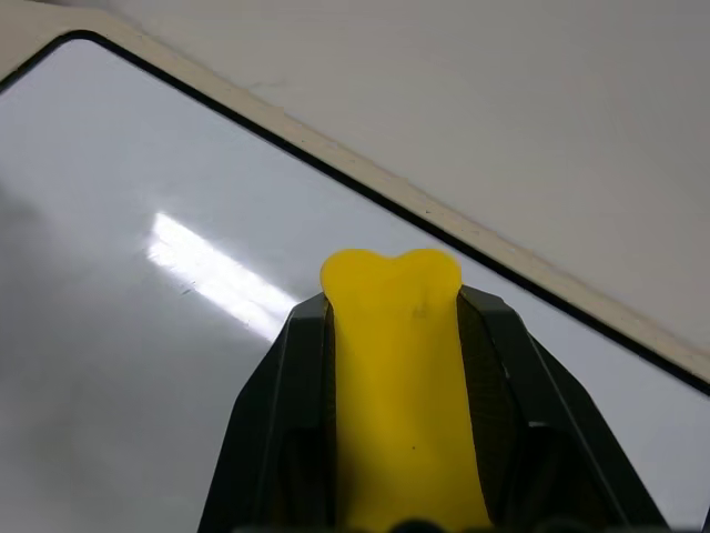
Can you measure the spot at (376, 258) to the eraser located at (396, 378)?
2.8 cm

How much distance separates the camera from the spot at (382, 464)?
8.2 cm

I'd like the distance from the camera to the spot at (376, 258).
10.2 cm

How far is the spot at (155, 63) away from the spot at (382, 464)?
18.8 cm

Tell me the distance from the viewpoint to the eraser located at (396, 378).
8.8 cm

